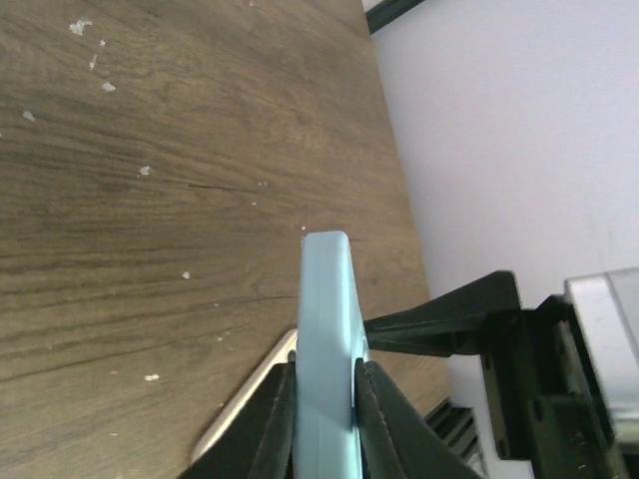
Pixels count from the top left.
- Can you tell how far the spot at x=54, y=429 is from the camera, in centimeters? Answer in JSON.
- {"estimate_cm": 21.7}
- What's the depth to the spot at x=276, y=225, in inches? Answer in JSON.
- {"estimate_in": 15.6}
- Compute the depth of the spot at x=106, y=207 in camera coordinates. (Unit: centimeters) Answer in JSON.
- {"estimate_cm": 26.8}
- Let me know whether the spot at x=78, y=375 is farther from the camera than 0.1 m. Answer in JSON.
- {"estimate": true}
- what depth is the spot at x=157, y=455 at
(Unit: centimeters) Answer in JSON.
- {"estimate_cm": 25.6}
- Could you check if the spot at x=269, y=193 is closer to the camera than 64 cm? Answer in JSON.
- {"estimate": true}
